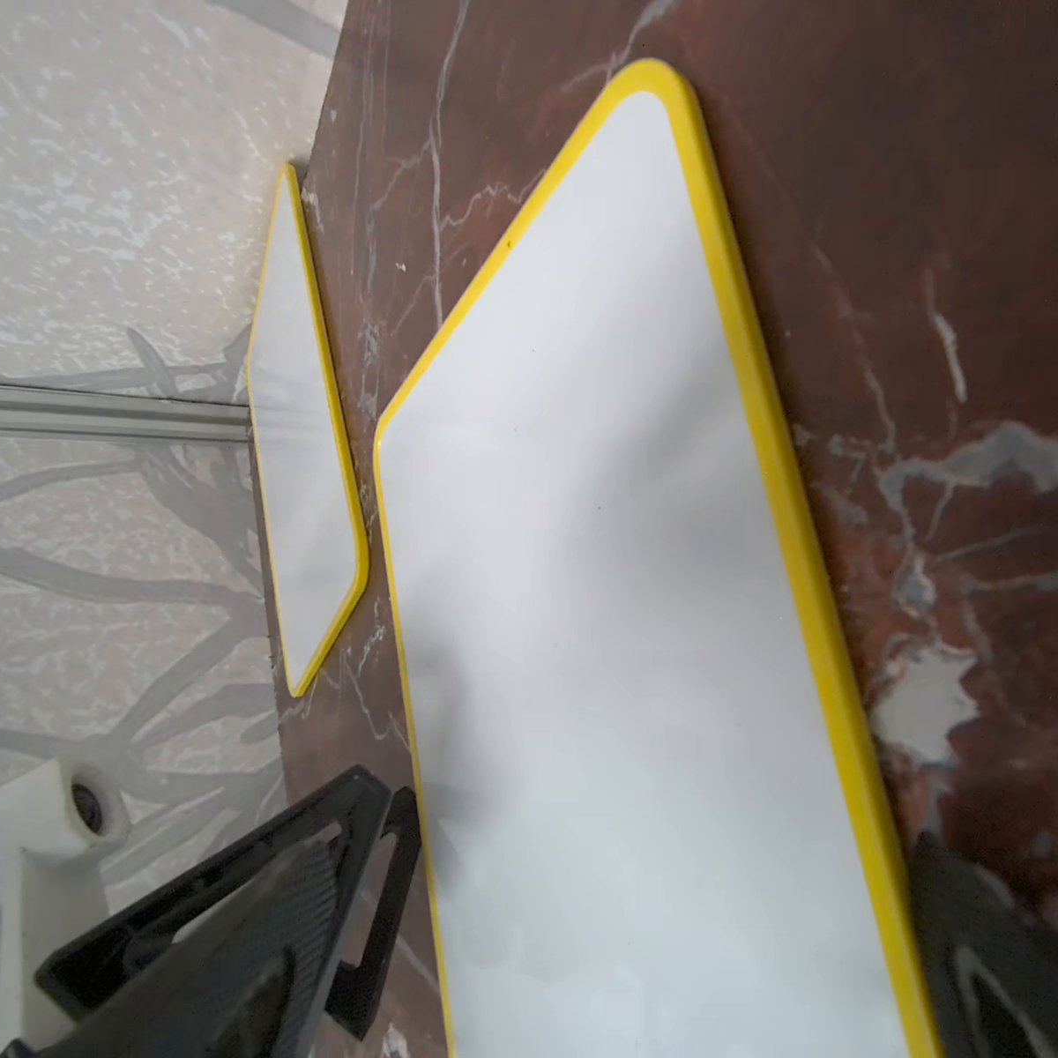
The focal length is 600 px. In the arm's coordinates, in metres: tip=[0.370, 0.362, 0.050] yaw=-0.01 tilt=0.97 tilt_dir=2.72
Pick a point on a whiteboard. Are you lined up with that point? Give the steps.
Whiteboard: pixel (309, 494)
Spot straight below the gripper: (764, 797)
Offset right in the picture ≈ -0.353 m
Offset up in the picture ≈ 0.035 m
Picture right, in the arm's axes = (cos(yaw), sin(yaw)) = (cos(-0.01), sin(-0.01)) = (1.000, -0.010)
Picture up, in the arm's axes = (-sin(yaw), cos(yaw)) = (0.010, 1.000)
Move = offset right * picture right + offset up * picture up = -0.353 * (1.000, -0.010) + 0.035 * (0.010, 1.000) = (-0.353, 0.039) m
Goal = tip + move = (0.370, 0.362) + (-0.353, 0.039) = (0.017, 0.401) m
Length of the move = sqrt((-0.353)^2 + 0.039^2) = 0.355 m
Lined up (within 0.02 m)? 0.355 >= 0.02, so no
